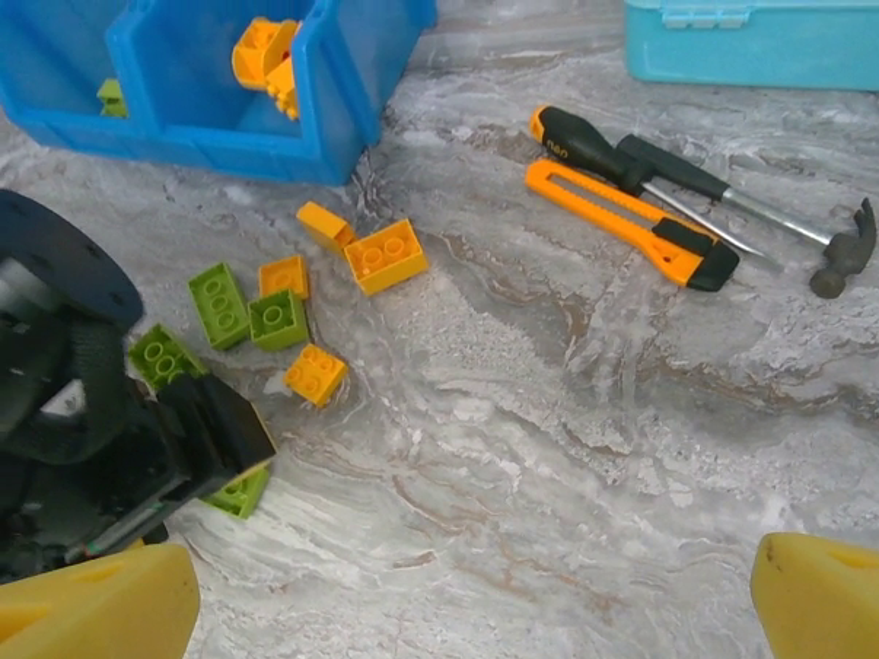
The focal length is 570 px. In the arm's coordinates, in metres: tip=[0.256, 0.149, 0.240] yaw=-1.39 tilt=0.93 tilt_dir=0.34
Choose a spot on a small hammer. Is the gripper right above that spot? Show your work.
Small hammer: pixel (843, 248)
Where the gripper would land: (567, 615)
Gap right in the picture ≈ 0.178 m
Gap up in the picture ≈ 0.187 m
Picture right, in the arm's axes = (cos(yaw), sin(yaw)) = (cos(-1.39), sin(-1.39)) = (0.180, -0.984)
Picture up, in the arm's axes = (-sin(yaw), cos(yaw)) = (0.984, 0.180)
Move = gap right × picture right + gap up × picture up = 0.178 × (0.180, -0.984) + 0.187 × (0.984, 0.180) = (0.216, -0.141) m
Goal = tip + move = (0.256, 0.149) + (0.216, -0.141) = (0.472, 0.008) m
Distance to move = √(0.216² + (-0.141)²) = 0.258 m
Lined up (within 0.02 m)? 0.258 ≥ 0.02, so no
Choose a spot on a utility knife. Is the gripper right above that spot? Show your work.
Utility knife: pixel (620, 219)
Where the gripper would land: (567, 615)
Gap right in the picture ≈ 0.057 m
Gap up in the picture ≈ 0.230 m
Picture right, in the arm's axes = (cos(yaw), sin(yaw)) = (cos(-1.39), sin(-1.39)) = (0.180, -0.984)
Picture up, in the arm's axes = (-sin(yaw), cos(yaw)) = (0.984, 0.180)
Move = gap right × picture right + gap up × picture up = 0.057 × (0.180, -0.984) + 0.230 × (0.984, 0.180) = (0.237, -0.015) m
Goal = tip + move = (0.256, 0.149) + (0.237, -0.015) = (0.493, 0.134) m
Distance to move = √(0.237² + (-0.015)²) = 0.237 m
Lined up (within 0.02 m)? 0.237 ≥ 0.02, so no
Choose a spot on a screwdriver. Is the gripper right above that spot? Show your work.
Screwdriver: pixel (585, 145)
Where the gripper would land: (567, 615)
Gap right in the picture ≈ 0.042 m
Gap up in the picture ≈ 0.285 m
Picture right, in the arm's axes = (cos(yaw), sin(yaw)) = (cos(-1.39), sin(-1.39)) = (0.180, -0.984)
Picture up, in the arm's axes = (-sin(yaw), cos(yaw)) = (0.984, 0.180)
Move = gap right × picture right + gap up × picture up = 0.042 × (0.180, -0.984) + 0.285 × (0.984, 0.180) = (0.288, 0.010) m
Goal = tip + move = (0.256, 0.149) + (0.288, 0.010) = (0.544, 0.159) m
Distance to move = √(0.288² + 0.010²) = 0.288 m
Lined up (within 0.02 m)? 0.288 ≥ 0.02, so no
